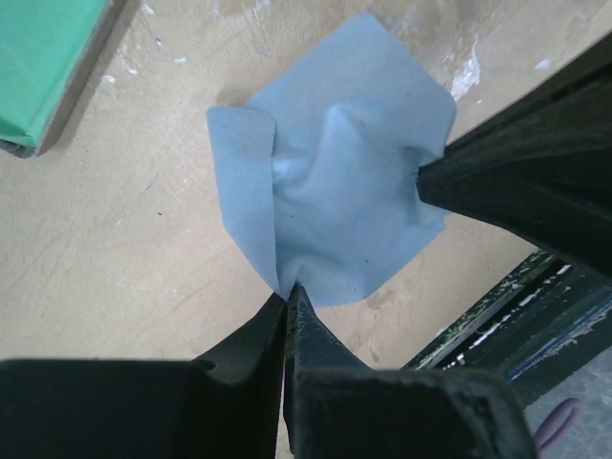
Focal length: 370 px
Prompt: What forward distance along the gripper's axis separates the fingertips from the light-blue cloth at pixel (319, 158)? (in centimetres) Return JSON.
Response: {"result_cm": 3.1}

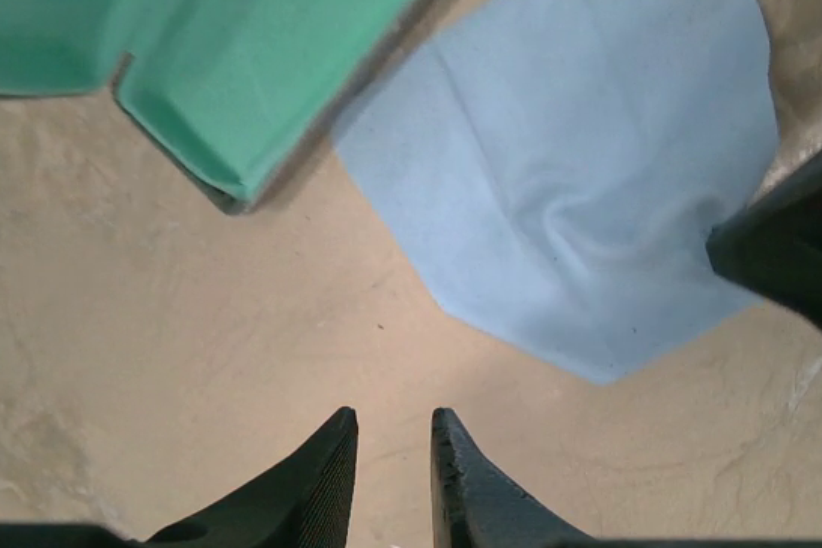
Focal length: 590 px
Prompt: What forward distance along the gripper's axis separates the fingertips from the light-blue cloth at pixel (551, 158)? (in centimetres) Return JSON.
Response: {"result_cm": 9.3}

